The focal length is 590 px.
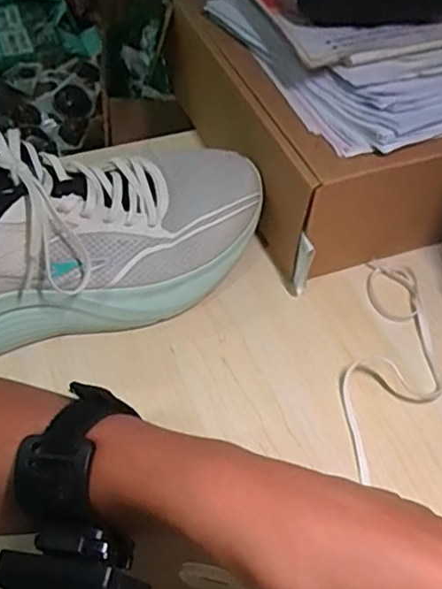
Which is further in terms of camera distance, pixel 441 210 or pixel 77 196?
pixel 441 210

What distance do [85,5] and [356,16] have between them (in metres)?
1.076

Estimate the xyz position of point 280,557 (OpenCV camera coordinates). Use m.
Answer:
(0.021, 0.093, 0.194)

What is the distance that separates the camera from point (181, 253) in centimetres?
39.8

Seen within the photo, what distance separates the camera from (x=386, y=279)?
44.7 centimetres

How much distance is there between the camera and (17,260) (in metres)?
0.347

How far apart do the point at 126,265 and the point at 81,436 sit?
0.165m

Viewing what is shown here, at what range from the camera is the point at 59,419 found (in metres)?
0.251

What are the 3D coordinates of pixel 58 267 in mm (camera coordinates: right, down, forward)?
(-100, -14, 362)

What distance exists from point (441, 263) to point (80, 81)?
3.041 feet

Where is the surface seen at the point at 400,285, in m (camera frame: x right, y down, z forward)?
(0.130, -0.003, 0.443)

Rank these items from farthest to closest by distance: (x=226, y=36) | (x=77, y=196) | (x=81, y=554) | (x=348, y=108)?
(x=226, y=36) > (x=348, y=108) > (x=77, y=196) > (x=81, y=554)

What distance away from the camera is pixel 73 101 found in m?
1.120

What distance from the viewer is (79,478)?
9.07 inches

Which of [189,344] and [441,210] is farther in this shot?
[441,210]

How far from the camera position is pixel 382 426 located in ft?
1.197

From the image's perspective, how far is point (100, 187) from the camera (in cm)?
38.1

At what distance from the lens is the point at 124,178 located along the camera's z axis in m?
0.400

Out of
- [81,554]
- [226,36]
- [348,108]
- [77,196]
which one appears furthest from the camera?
[226,36]

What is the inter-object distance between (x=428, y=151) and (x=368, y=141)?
0.041 m

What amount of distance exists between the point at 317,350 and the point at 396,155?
5.25 inches

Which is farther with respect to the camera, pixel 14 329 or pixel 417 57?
pixel 417 57

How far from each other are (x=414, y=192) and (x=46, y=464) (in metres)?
0.315
